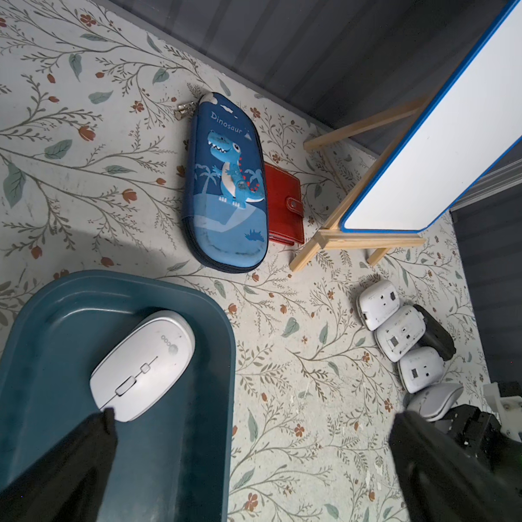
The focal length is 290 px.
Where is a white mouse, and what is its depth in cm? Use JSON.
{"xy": [143, 366], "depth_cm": 24.8}
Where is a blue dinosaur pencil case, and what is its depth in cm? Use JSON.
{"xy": [225, 198], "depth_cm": 34.1}
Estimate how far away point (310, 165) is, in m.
0.50
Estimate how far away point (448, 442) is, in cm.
7.6
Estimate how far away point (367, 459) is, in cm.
39.3
